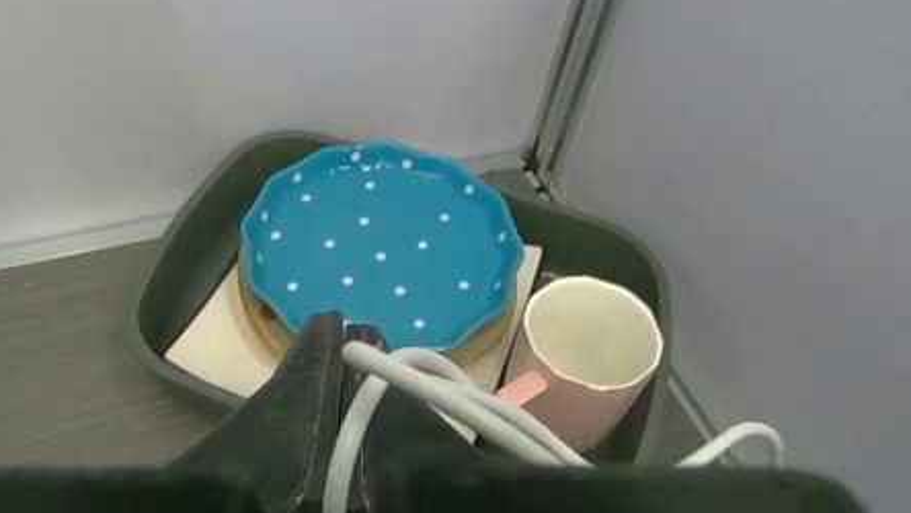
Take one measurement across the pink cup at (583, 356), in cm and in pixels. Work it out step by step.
Actual span ≈ 7.9 cm
Endpoints: (524, 312), (636, 396)
Span in the image = √((636 - 524)² + (396 - 312)²) = 140 px
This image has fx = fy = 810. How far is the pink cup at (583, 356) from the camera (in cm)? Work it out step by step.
Depth = focal length × actual span / span in the image = 810 × 7.9 / 140 = 45.7 cm
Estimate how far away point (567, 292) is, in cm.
49.4
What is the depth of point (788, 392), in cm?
55.5
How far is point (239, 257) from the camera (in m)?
0.609
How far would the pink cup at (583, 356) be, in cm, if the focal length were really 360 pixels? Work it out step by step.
Depth = focal length × actual span / span in the image = 360 × 7.9 / 140 = 20.3 cm
